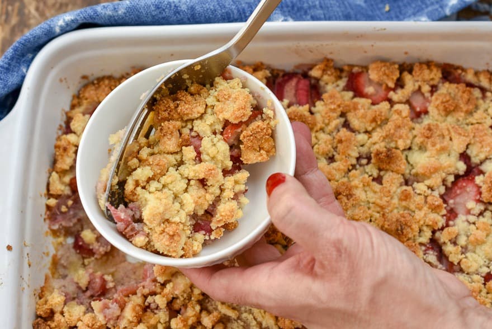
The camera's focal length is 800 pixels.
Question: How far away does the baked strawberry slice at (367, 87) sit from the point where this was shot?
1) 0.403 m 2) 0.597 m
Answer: 1

